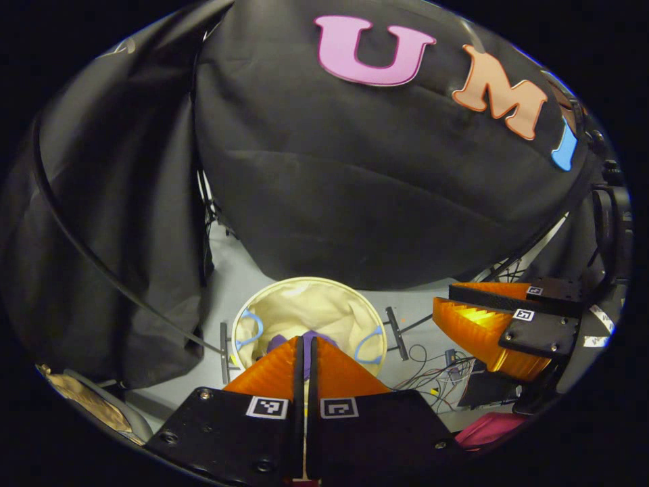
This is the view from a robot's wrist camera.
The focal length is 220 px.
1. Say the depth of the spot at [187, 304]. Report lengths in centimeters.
54.5 cm
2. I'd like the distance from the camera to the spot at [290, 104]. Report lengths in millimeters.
383 mm
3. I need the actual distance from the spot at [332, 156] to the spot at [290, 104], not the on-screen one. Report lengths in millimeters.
174 mm
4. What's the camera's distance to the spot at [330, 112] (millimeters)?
388 mm
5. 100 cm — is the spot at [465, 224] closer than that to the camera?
yes
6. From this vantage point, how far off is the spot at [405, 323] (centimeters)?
81.3 cm
